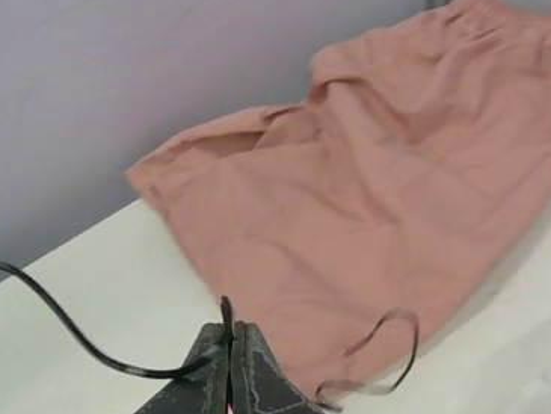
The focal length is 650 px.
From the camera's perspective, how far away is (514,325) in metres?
0.52

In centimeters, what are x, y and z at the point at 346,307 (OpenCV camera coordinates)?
(5.8, 8.4, 54.3)

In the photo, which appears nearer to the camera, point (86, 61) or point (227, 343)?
point (227, 343)

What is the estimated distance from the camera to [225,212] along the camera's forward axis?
0.63m

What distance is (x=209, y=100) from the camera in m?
0.75

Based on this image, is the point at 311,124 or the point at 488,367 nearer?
the point at 488,367

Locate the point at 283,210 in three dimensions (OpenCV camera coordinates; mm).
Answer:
(7, 5, 636)

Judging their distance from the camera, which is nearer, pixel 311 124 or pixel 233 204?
pixel 233 204

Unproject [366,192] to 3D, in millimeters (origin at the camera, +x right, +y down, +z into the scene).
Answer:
(81, -12, 602)

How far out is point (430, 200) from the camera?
57.9 cm

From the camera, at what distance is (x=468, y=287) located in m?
0.52

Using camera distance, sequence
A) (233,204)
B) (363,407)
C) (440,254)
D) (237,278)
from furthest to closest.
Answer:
(233,204) > (237,278) > (440,254) > (363,407)

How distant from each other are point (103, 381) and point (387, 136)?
1.149ft

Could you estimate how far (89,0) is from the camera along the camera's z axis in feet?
2.04

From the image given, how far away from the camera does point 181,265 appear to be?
25.20 inches

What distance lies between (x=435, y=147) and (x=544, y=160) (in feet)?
0.35

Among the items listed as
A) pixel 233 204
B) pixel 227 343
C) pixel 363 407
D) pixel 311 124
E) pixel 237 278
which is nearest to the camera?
pixel 227 343

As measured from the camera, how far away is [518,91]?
677 mm

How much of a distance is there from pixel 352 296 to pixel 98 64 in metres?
0.34

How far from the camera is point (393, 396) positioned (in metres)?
0.50

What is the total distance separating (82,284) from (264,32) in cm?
34.4

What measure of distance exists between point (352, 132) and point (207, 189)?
0.15 meters

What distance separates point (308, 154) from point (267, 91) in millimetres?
148
